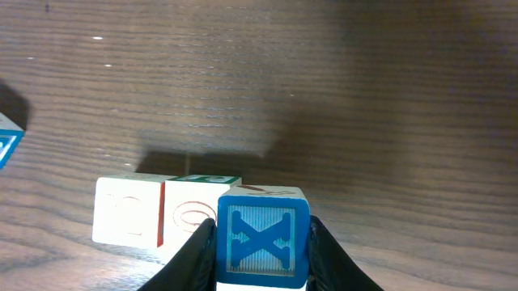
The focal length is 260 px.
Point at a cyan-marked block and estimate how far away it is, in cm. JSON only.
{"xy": [263, 211], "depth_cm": 8.4}
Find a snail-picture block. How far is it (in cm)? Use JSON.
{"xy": [130, 193], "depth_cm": 11.5}
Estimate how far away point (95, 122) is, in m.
0.15
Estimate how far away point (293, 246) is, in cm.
8.2
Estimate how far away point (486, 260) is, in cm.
12.7
